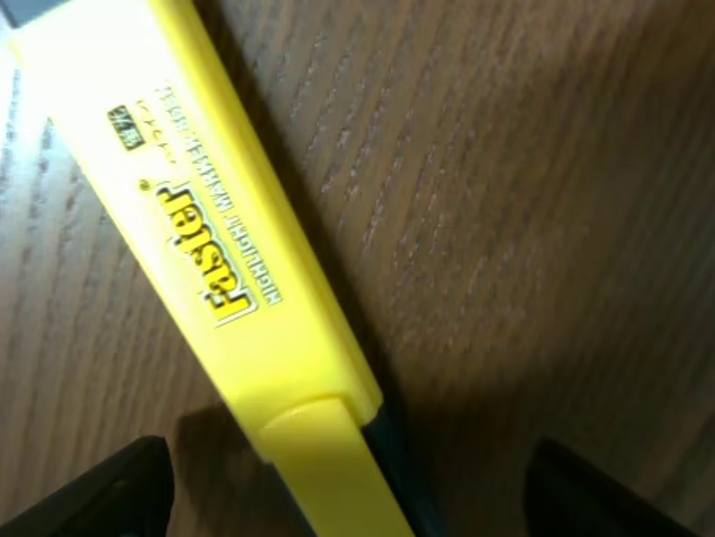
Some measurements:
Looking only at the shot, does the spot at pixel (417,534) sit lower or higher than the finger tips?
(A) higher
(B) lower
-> B
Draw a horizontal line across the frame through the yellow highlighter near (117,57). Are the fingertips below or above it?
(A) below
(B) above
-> A
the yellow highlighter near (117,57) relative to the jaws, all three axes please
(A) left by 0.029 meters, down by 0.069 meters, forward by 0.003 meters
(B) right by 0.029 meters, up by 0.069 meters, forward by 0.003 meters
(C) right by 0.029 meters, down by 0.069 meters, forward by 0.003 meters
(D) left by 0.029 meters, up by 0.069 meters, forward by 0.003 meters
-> D
